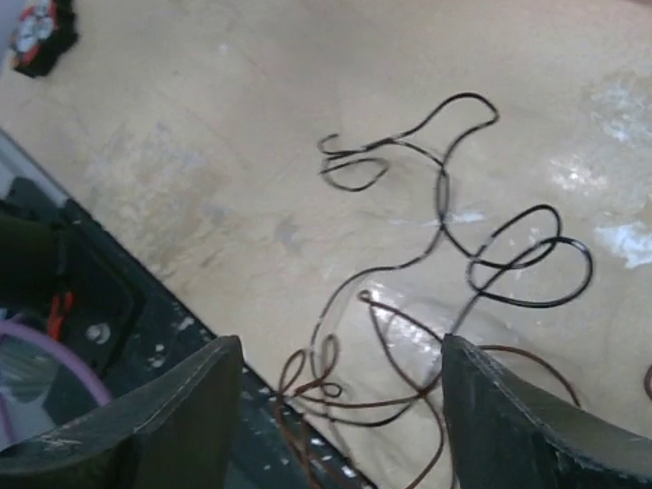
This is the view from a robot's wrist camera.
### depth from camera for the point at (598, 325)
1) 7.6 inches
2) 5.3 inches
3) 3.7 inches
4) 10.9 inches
1

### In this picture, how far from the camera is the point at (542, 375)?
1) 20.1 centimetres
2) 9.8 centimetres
1

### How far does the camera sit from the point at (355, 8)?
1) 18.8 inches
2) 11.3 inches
2

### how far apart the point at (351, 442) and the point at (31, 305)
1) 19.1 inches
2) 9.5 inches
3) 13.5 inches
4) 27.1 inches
2

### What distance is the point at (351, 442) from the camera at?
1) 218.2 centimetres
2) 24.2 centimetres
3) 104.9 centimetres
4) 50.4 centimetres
2

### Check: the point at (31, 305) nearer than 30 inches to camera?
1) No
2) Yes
2

